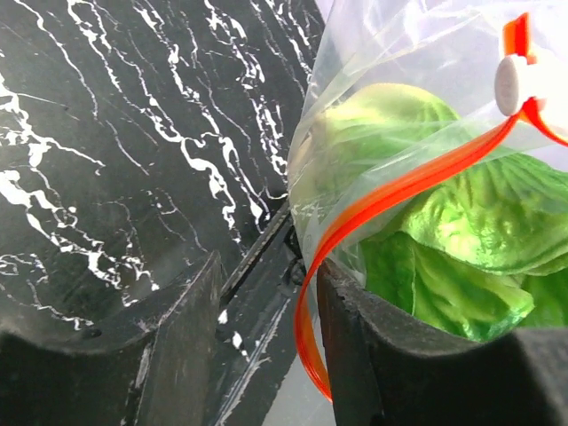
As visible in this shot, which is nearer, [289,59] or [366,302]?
[366,302]

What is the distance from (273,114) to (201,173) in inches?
5.85

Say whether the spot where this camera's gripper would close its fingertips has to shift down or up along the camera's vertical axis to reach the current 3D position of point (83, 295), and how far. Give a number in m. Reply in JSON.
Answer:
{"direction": "down", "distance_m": 0.039}

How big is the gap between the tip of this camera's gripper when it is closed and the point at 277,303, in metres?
0.293

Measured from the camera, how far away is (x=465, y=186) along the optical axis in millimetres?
124

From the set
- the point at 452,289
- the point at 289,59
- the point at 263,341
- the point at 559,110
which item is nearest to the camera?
the point at 559,110

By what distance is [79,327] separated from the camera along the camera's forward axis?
264mm

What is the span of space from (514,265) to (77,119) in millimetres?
292

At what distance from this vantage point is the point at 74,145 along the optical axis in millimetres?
278

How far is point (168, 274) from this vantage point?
0.327 metres

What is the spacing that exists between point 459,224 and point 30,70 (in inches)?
11.40

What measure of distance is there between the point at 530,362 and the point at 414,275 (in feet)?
0.326

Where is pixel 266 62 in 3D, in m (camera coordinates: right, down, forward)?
(-0.022, -0.187, 0.479)

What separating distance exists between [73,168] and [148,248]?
0.279ft

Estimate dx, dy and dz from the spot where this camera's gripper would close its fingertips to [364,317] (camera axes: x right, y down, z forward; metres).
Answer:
(0.025, 0.003, -0.063)

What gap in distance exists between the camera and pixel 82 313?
26.6 cm

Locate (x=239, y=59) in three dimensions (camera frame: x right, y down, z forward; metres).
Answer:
(-0.052, -0.176, 0.438)

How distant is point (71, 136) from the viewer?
27.7cm

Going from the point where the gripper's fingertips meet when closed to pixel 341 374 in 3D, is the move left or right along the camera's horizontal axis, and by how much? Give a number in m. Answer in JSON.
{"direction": "right", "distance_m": 0.022}

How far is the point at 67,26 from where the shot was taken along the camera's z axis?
28.6cm

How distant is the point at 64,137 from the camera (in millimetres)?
273

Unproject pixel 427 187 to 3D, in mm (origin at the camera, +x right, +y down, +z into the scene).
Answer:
(43, -8, 116)

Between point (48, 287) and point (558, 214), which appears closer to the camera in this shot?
point (558, 214)

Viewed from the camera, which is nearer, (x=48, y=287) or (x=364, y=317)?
(x=364, y=317)

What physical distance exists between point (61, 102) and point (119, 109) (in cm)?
4.6

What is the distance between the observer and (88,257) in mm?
275

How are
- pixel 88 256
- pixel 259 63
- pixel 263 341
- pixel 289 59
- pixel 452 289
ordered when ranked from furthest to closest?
pixel 289 59 → pixel 259 63 → pixel 263 341 → pixel 88 256 → pixel 452 289
